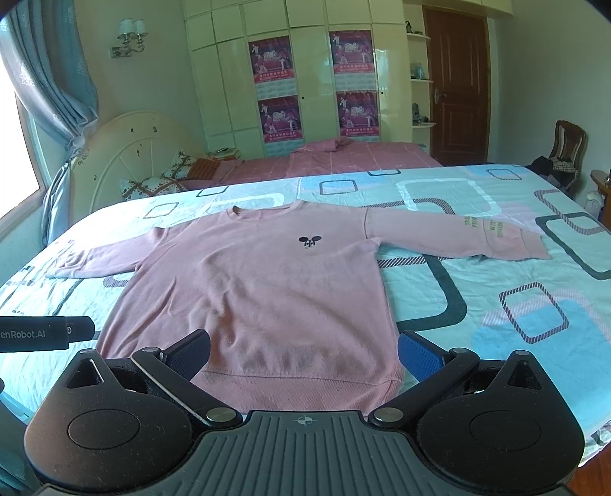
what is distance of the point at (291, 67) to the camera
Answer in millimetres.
It's about 2201 millimetres away.
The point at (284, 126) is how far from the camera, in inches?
It's about 100.5 inches away.
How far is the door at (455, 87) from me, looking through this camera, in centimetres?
The camera is 251.5 centimetres from the door at (455, 87).
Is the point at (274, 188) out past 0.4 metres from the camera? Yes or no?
yes
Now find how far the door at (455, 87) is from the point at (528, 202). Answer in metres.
About 2.917 metres, straight-line.
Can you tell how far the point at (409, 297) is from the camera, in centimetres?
I'd estimate 41.4 centimetres.
